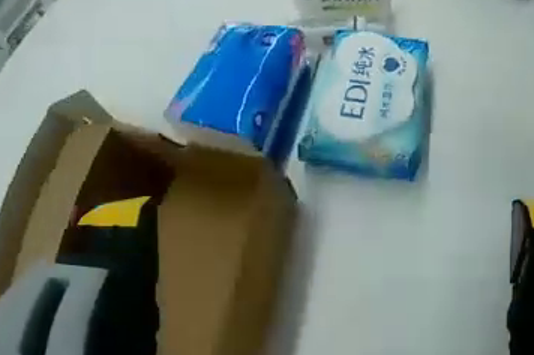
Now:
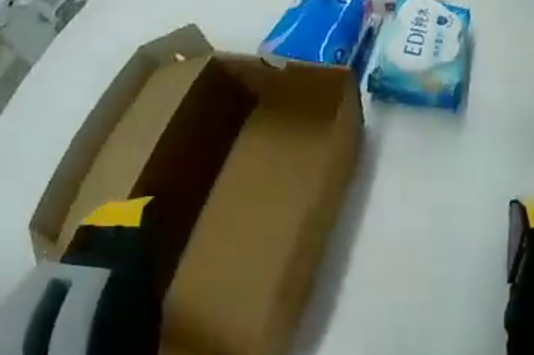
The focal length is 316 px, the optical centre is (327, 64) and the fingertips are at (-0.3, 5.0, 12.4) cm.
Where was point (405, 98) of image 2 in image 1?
[347, 167]
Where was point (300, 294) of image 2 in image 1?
out of view
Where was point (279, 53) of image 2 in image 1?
[189, 119]
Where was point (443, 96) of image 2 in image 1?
[395, 167]
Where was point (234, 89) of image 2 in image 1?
[146, 162]
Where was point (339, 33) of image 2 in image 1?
[260, 89]
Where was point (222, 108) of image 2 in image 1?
[138, 181]
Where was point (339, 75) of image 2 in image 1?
[252, 161]
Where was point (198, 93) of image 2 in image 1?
[105, 166]
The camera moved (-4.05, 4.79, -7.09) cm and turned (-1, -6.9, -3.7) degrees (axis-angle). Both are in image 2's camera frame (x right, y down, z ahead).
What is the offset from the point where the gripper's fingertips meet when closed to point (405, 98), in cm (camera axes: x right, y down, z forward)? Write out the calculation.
Match in image 1: (347, 167)
Lens distortion: small
Without the rotation = (347, 167) rotated by (1, 6.9, 3.7) degrees = (379, 165)
Parallax in y = 165 − 98 = 67 px
Pixels from centre = 165 − 64 = 101 px
Depth = (focal length × move down − pixels from centre × move ahead) / parallax = (316 × 4.79 − 101 × (-7.09)) / 67 = (1513.64 − (-716.09)) / 67 = 2229.73 / 67 = 33.3 cm
Right of the camera ≈ 8.5 cm
Down from the camera ≈ 3.7 cm
From the fingertips = (right, down, depth) − fingertips = (8.5, 3.7, 33.3) − (-0.3, 5.0, 12.4) = (8.8, -1.3, 20.9) cm
Between the fingers? no
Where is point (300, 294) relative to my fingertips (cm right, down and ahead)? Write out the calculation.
Match in image 1: out of view, so can't triangulate
Depth by eye ≈ 20.4 cm
Right of the camera ≈ -2.1 cm
Down from the camera ≈ 18.5 cm
From the fingertips = (right, down, depth) − fingertips = (-2.1, 18.5, 20.4) − (-0.3, 5.0, 12.4) = (-1.8, 13.5, 8.0) cm
Between the fingers? no
